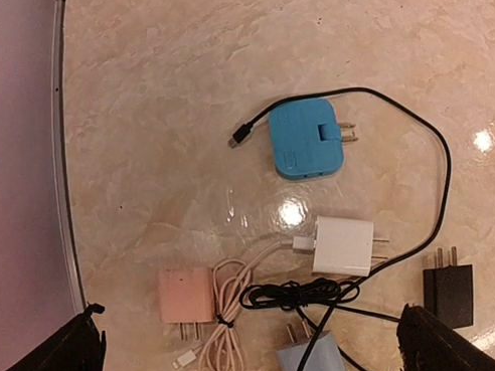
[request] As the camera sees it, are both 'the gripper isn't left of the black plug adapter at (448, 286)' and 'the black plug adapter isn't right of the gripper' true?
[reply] No.
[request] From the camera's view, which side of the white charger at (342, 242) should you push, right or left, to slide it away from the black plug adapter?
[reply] Right.
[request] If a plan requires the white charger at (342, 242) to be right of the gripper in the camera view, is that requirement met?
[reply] Yes.
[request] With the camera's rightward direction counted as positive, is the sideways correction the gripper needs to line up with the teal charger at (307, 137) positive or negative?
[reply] Positive.
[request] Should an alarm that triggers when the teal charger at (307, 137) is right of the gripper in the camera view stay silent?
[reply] No.
